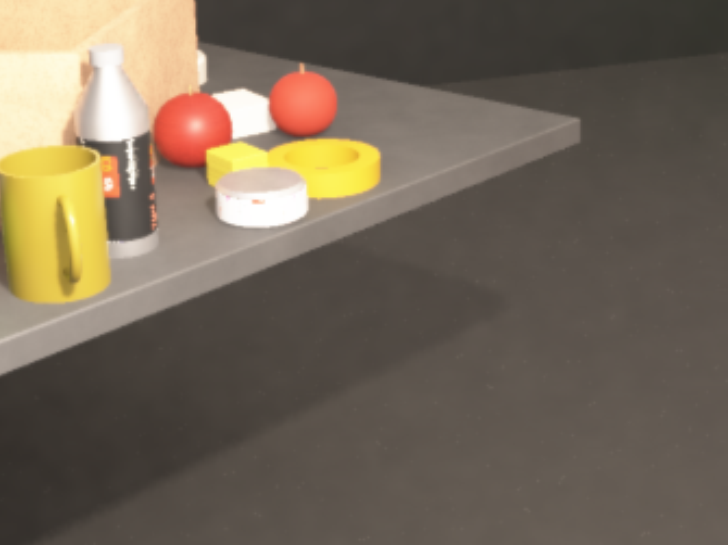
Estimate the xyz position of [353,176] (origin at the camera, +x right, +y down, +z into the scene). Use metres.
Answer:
(-0.011, -0.092, 1.391)

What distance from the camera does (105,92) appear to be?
1.21m

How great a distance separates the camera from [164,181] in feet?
4.75

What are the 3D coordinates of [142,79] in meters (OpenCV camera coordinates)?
(-0.224, -0.195, 1.436)

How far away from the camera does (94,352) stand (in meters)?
2.58

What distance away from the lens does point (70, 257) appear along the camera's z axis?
1.12 m

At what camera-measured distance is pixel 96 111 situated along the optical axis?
1207 mm

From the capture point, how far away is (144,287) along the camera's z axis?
47.05 inches

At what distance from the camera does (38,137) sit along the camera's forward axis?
4.199 ft

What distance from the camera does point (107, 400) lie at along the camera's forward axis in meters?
2.41

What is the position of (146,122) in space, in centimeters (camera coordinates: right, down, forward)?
(-18.8, -13.0, 123.2)

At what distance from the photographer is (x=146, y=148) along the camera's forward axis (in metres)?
1.24
